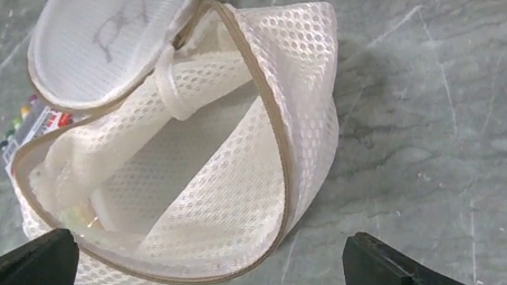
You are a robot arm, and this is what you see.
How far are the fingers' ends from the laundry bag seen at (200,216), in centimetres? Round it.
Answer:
7 cm
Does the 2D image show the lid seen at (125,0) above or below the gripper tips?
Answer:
above
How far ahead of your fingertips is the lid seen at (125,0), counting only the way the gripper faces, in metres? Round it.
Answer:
0.24 m
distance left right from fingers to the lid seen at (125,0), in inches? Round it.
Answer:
3 in to the left
